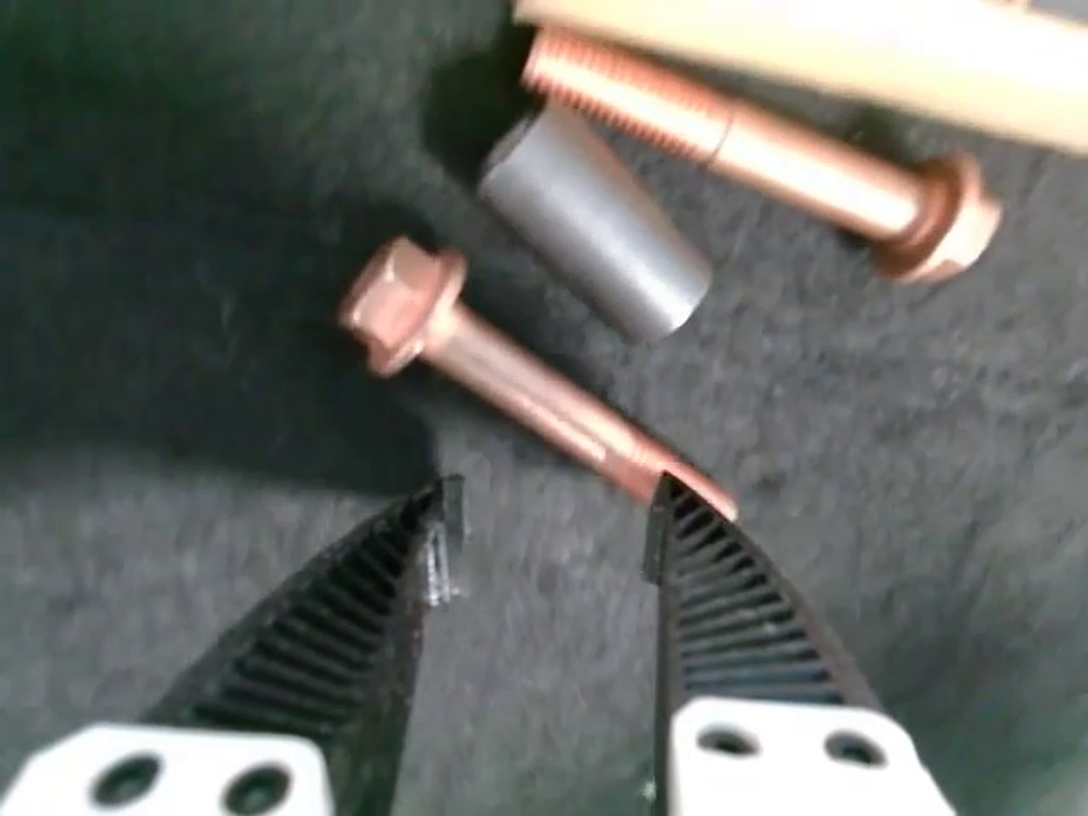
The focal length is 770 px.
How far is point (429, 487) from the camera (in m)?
0.128
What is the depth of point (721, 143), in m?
0.118
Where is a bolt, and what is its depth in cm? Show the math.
Location: (930, 216)
Edge pixels: (571, 106), (992, 235)
Span in pixels = √((992 − 571)² + (235 − 106)²) = 440 px
Actual span ≈ 7.0 cm
Distance from the camera = focal length × actual span / span in pixels = 770 × 7.0 / 440 = 12.2 cm
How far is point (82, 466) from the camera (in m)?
0.120
